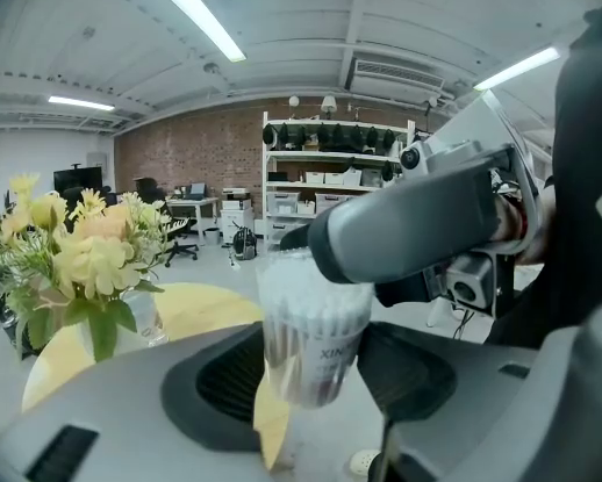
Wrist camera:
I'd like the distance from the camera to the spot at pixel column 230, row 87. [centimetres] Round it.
Approximately 245 centimetres.

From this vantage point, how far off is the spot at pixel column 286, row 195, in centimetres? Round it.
Approximately 229 centimetres.

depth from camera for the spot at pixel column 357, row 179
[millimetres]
Approximately 2218 millimetres.

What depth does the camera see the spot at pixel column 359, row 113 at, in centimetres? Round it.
Approximately 239 centimetres.

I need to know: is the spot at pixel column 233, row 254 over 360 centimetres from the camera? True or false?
False.

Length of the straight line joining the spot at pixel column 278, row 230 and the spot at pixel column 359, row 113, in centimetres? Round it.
Approximately 232 centimetres.

